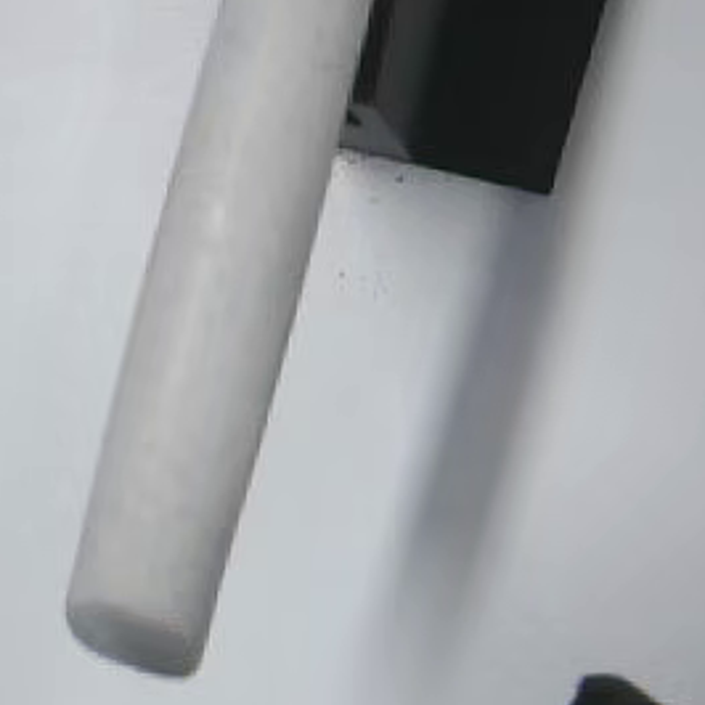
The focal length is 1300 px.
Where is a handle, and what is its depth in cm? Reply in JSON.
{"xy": [239, 223], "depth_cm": 15.4}
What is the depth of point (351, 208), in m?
0.297
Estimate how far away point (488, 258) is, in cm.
29.4
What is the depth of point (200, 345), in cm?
15.6
